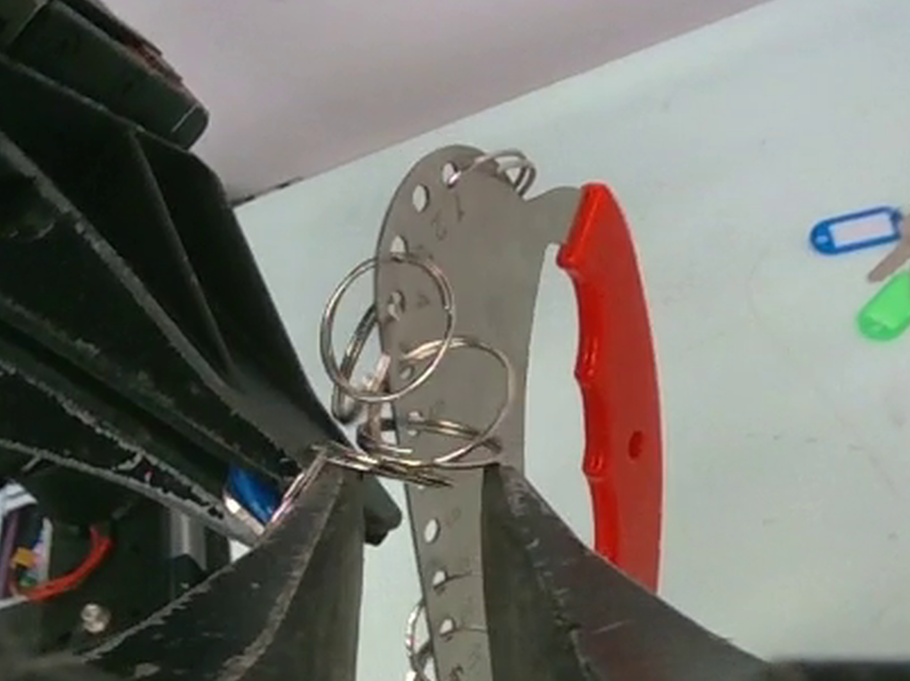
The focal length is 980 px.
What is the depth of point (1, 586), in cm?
55.0
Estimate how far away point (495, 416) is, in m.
0.165
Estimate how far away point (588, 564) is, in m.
0.100
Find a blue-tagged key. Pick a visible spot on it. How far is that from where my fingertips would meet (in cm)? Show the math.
Where the fingertips would meet: at (422, 484), depth ≈ 14.9 cm
Blue-tagged key: at (861, 230), depth ≈ 52.6 cm
Forward = object depth - fingertip depth = 52.6 - 14.9 = 37.7 cm
Right of the fingertips ≈ 23.6 cm
Down from the fingertips ≈ -9.3 cm
Total distance = √(forward² + right² + down²) = √(37.7² + 23.6² + (-9.3)²) = 45.4 cm
